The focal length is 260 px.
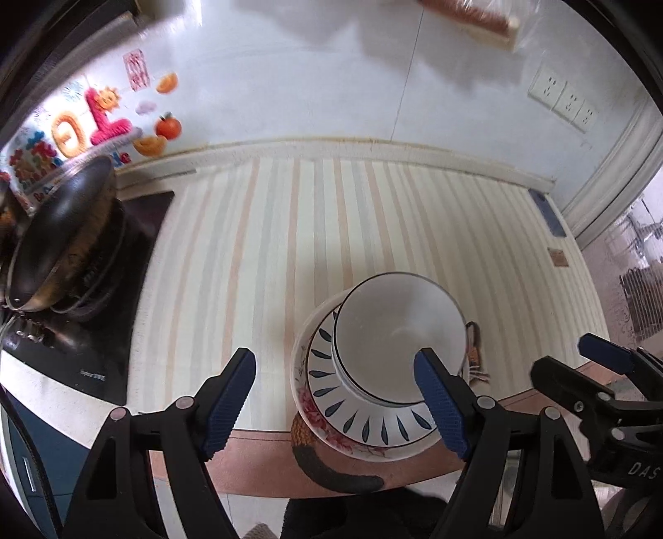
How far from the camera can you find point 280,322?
0.312m

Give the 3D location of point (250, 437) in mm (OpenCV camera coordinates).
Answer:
(-97, 183, 243)

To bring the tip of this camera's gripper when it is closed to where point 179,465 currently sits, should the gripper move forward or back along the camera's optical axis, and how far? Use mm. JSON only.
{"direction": "back", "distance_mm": 85}

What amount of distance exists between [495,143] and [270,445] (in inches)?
27.02

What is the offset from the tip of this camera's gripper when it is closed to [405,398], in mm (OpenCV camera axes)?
(53, 52, 36)

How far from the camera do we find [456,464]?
236 millimetres

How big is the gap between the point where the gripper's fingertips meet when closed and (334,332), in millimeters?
59

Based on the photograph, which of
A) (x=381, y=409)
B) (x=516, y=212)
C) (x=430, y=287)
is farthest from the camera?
(x=516, y=212)

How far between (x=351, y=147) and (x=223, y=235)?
0.290 m

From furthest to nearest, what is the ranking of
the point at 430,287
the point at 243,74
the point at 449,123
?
the point at 449,123
the point at 243,74
the point at 430,287

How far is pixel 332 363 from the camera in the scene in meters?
0.265

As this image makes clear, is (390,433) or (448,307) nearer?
(448,307)

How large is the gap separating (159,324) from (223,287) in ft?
0.369

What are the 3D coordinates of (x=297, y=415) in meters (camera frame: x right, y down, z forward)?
(-0.042, 0.156, 0.260)

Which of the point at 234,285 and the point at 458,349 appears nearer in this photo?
the point at 458,349

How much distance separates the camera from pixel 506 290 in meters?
0.360

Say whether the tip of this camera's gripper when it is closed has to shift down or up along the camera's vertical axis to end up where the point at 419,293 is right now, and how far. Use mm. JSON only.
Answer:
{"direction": "up", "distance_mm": 23}

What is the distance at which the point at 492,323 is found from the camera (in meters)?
0.331

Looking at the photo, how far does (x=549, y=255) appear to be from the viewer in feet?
1.346

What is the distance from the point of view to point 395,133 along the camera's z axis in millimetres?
426

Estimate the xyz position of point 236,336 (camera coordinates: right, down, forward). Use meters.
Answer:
(-0.123, 0.071, 0.299)

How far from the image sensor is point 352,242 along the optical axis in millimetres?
375

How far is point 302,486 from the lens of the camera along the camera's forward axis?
0.219 m

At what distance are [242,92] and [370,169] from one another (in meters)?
0.284

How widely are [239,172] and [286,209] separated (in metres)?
0.144

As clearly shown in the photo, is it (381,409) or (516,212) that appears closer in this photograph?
(381,409)

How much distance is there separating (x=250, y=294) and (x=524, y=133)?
0.651m
